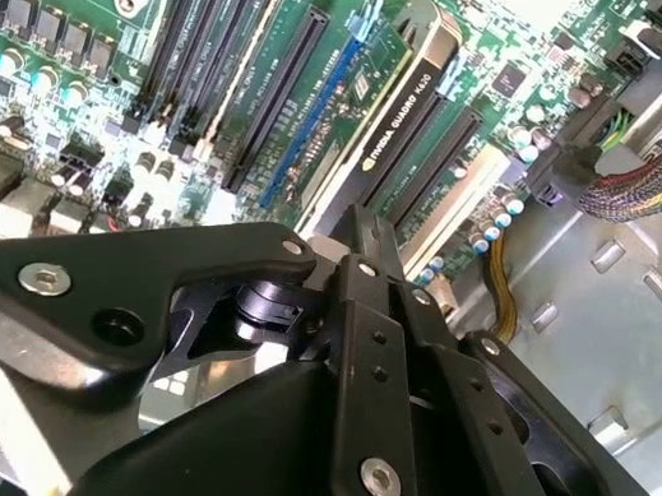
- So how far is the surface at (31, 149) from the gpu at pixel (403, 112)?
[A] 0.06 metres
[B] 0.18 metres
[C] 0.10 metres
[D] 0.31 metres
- B
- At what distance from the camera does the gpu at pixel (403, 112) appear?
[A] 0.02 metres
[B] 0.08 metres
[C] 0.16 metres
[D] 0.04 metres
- C
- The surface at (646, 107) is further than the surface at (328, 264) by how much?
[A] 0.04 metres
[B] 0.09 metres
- B
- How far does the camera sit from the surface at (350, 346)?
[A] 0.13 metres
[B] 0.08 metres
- B
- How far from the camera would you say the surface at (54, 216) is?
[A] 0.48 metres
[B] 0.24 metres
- B
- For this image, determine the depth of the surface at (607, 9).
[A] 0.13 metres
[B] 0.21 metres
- B
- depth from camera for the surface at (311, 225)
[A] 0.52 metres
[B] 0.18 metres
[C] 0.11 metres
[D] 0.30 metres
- B
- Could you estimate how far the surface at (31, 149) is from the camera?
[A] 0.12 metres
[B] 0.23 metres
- B
